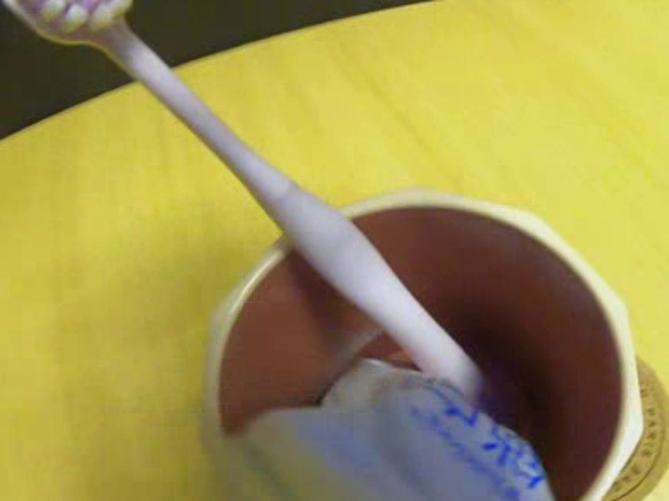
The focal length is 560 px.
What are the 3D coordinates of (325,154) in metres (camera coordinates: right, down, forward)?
(-0.007, -0.063, 0.314)

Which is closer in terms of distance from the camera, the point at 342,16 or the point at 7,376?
the point at 7,376

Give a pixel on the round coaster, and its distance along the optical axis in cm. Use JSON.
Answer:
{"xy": [652, 445], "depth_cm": 19.3}

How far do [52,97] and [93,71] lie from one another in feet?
0.128

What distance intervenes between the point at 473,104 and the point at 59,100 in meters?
0.300

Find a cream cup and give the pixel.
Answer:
(419, 358)

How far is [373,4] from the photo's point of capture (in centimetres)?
39.3

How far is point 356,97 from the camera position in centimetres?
34.2

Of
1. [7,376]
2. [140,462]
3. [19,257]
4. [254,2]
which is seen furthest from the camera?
[254,2]

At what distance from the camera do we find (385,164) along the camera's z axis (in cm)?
30.4

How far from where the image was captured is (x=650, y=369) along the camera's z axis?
0.214 metres

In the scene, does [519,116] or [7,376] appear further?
[519,116]

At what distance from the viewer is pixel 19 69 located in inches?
12.55

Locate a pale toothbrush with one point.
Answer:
(197, 126)

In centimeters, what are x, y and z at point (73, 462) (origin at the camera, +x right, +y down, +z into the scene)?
(-12.8, 10.7, 22.2)

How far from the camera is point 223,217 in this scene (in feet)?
0.970

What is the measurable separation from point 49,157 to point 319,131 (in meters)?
0.195

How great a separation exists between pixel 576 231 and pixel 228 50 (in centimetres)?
29.1

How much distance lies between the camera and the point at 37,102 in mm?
359

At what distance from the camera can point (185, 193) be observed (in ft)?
1.015
